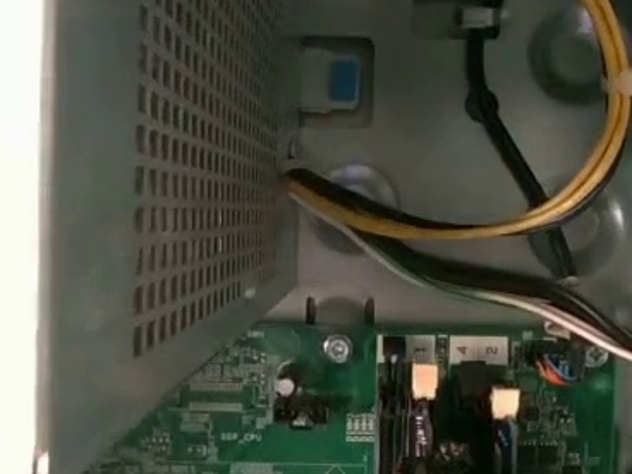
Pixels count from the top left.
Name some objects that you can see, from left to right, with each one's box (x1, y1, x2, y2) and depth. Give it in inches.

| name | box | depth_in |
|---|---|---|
| black cable | [287, 167, 615, 234] | 6.9 |
| white cable connector | [410, 364, 440, 402] | 7.3 |
| white cable connector | [489, 388, 520, 421] | 6.8 |

